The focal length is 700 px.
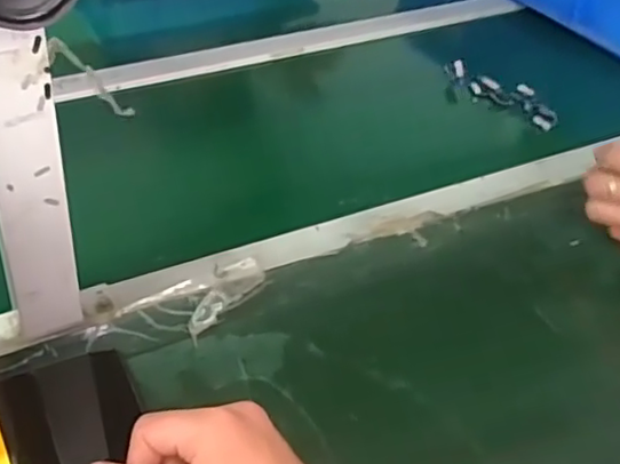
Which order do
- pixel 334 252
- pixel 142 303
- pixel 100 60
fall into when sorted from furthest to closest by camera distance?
1. pixel 100 60
2. pixel 334 252
3. pixel 142 303

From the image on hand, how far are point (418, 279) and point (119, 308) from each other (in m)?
0.217

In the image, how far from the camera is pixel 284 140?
130.9cm

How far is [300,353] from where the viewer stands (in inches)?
18.41

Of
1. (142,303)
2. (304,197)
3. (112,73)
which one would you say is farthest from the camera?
(304,197)

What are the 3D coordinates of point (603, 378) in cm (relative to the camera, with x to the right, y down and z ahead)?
(18.7, 9.5, 48.6)

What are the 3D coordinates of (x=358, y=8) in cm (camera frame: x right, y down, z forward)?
(7.9, -37.7, 119.3)

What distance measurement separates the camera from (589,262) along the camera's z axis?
577 millimetres

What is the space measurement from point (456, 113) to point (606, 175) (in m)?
0.685

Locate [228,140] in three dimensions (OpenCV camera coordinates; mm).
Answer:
(-154, -173, 1295)

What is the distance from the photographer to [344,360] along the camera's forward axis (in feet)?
1.531

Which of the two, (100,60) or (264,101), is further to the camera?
(264,101)

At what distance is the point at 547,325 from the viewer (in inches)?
20.28

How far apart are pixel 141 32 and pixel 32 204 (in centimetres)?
73.7

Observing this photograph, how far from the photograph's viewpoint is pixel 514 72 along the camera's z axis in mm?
1125

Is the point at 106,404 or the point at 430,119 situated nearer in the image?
the point at 106,404

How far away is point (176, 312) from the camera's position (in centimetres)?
47.1

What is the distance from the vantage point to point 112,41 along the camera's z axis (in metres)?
1.022

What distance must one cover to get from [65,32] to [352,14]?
0.492 metres

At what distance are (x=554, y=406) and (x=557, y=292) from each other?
0.109 metres

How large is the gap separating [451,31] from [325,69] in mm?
223

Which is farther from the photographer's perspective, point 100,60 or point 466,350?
point 100,60

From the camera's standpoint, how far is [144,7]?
1034 mm
